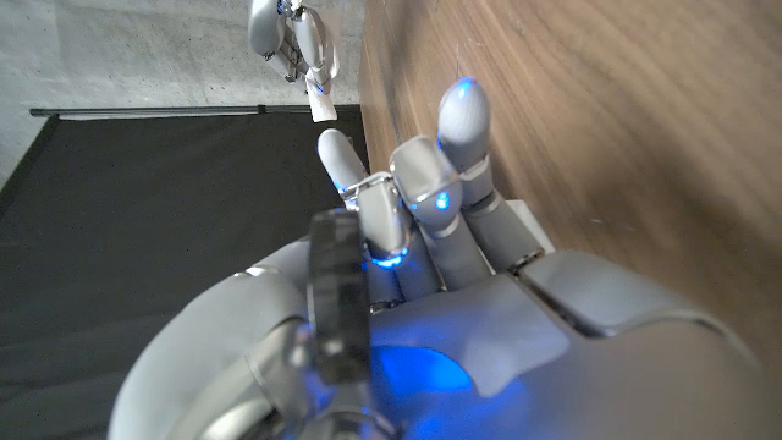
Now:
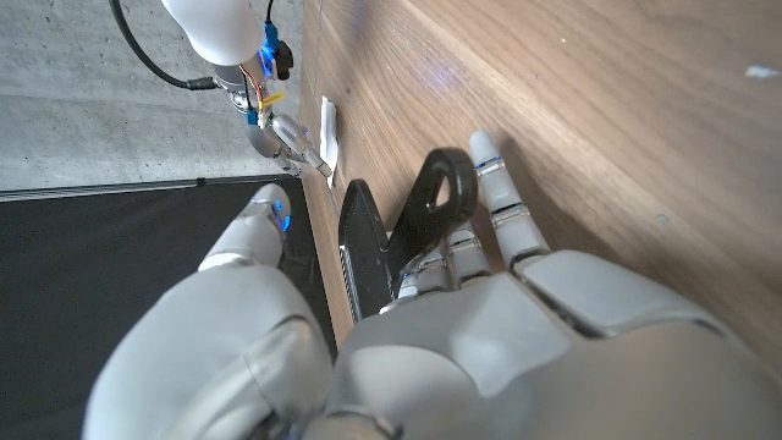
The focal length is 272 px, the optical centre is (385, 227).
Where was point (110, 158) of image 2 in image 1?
[179, 79]
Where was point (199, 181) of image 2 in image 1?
[260, 108]
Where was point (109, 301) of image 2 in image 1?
[185, 223]
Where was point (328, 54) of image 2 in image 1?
out of view
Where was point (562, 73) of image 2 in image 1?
out of view
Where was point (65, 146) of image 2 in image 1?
[139, 64]
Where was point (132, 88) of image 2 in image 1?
[193, 0]
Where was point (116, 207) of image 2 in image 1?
[187, 131]
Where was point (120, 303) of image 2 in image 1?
[194, 227]
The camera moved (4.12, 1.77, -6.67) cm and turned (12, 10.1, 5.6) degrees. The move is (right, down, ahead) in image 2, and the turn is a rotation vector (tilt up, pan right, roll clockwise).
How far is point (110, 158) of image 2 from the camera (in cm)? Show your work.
Same point in image 1: (179, 79)
Lens distortion: small, but non-square pixels can throw off triangulation
Estimated depth ≈ 85.0 cm
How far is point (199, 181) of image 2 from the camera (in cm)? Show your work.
Same point in image 1: (260, 108)
Lens distortion: small, but non-square pixels can throw off triangulation
Estimated depth ≈ 93.9 cm
